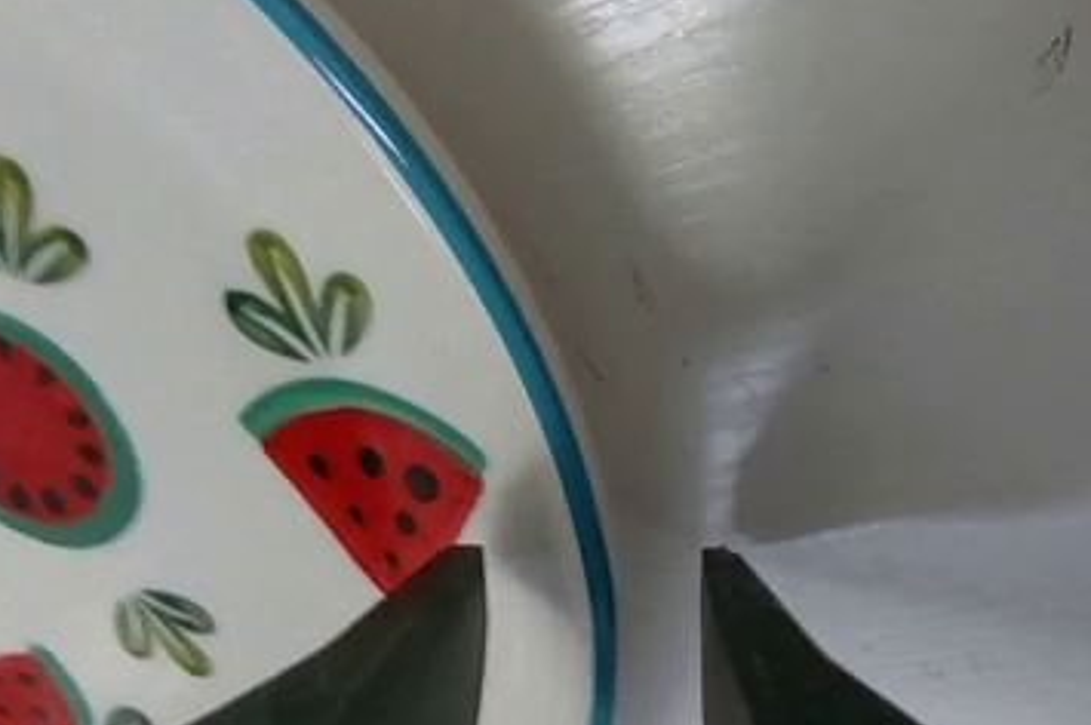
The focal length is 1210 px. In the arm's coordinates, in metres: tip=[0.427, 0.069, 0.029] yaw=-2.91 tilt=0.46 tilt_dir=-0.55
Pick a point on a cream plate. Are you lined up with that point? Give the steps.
Cream plate: at (78, 339)
Going straight down, the gripper lands at: (588, 576)
Error right in the image ≈ -0.074 m
Error up in the image ≈ 0.019 m
Image right, in the arm's axes = (cos(yaw), sin(yaw)) = (cos(-2.91), sin(-2.91)) = (-0.973, -0.230)
Image up, in the arm's axes = (-sin(yaw), cos(yaw)) = (0.230, -0.973)
Move = error right * image right + error up * image up = -0.074 * (-0.973, -0.230) + 0.019 * (0.230, -0.973) = (0.076, -0.001) m
Target = tip + move = (0.427, 0.069) + (0.076, -0.001) = (0.503, 0.068) m
Length of the move = sqrt(0.076^2 + (-0.001)^2) = 0.076 m
Lined up (within 0.02 m)? 0.076 >= 0.02, so no
